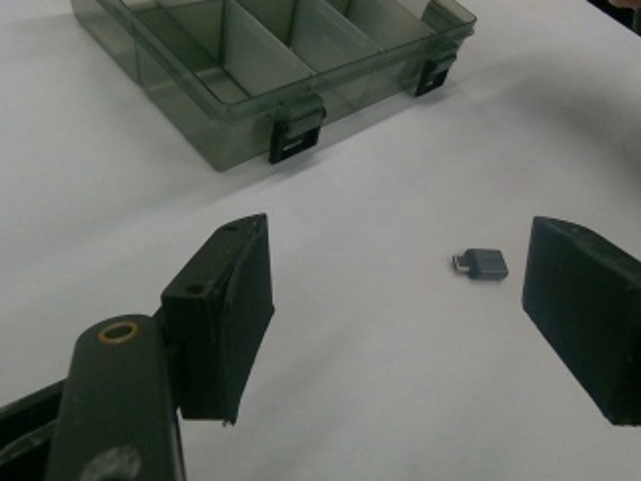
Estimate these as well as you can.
Not the pixel distance, the real one: how far is the small adapter at [481, 263] from the spot at [35, 25]?
The real-world distance between the small adapter at [481, 263] and the spot at [35, 25] is approximately 9.9 inches.

Not the pixel distance, the real one: how far is the spot at [457, 341] from the spot at [519, 373]?
The real-world distance between the spot at [457, 341] and the spot at [519, 373] is approximately 1.2 inches.

Not the pixel distance, the real one: how far is the spot at [545, 119] from the spot at [609, 63]?
The real-world distance between the spot at [545, 119] and the spot at [609, 63] is approximately 6.1 inches.

Not the pixel distance, the real one: how far is the spot at [637, 101] from the spot at [159, 323]?
The real-world distance between the spot at [637, 101] and the spot at [159, 323] is approximately 17.3 inches.

Compare the depth of the spot at [519, 373] and the spot at [35, 25]. Which is farther?
Between the spot at [519, 373] and the spot at [35, 25], the object deeper in the scene is the spot at [35, 25].

